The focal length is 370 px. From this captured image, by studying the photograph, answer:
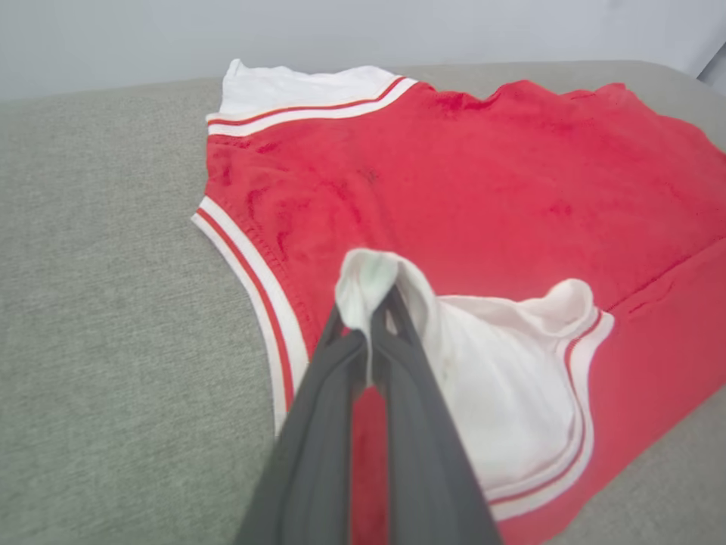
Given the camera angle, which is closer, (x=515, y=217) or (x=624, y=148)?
(x=515, y=217)

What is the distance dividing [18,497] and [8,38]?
0.47 metres

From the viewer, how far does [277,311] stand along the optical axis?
17.0 centimetres

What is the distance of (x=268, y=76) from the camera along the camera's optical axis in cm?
31.0

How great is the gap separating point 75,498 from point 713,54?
1.36 metres

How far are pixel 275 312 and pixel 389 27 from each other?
1.639 feet

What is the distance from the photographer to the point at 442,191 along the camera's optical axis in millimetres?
231

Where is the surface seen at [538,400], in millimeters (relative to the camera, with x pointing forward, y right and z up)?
(150, 73, -53)

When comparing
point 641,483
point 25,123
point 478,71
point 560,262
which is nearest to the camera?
point 641,483

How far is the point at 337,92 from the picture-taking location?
278 millimetres

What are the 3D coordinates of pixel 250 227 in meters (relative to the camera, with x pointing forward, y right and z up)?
(0.191, -0.057, 0.023)

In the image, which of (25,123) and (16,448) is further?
(25,123)

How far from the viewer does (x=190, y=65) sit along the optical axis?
0.45m

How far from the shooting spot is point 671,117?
318 millimetres

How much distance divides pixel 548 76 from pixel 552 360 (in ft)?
1.16

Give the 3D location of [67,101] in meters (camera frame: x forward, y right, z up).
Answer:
(0.270, -0.216, 0.125)

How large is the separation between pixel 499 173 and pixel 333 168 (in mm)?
114

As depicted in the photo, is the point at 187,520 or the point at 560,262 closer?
the point at 187,520

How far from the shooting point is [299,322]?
0.17 meters

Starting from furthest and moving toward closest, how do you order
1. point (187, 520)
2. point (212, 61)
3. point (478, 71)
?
1. point (212, 61)
2. point (478, 71)
3. point (187, 520)

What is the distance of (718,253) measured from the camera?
0.22 metres

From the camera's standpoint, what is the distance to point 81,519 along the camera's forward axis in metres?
0.12

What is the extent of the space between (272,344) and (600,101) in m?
0.35
